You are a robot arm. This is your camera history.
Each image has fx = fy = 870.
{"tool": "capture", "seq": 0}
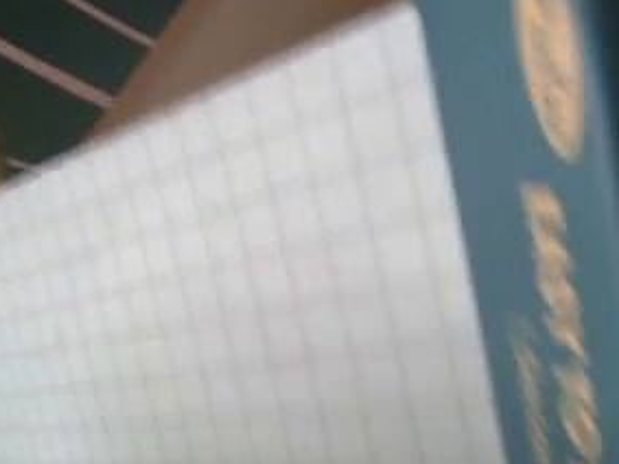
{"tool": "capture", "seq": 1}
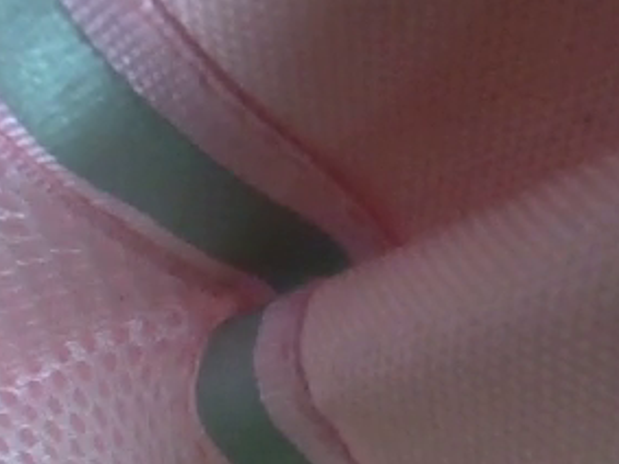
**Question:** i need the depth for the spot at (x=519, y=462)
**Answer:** Approximately 2.7 inches

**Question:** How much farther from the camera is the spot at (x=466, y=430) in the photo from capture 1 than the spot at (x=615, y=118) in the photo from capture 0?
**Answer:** 0.9 inches

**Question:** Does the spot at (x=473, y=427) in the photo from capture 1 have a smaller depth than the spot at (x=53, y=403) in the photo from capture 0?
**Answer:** Yes

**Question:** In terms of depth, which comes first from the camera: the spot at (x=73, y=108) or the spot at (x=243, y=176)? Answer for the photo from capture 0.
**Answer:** The spot at (x=243, y=176)

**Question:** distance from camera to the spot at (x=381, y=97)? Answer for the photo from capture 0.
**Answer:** Approximately 2.5 inches

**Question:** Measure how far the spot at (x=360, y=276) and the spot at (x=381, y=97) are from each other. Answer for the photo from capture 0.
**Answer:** Approximately 0.5 inches

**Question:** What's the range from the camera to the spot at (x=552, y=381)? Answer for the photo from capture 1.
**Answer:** Approximately 2.6 inches

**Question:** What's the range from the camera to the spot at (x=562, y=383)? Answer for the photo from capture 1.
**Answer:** Approximately 2.6 inches

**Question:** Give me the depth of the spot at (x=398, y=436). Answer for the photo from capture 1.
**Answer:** Approximately 3.0 inches

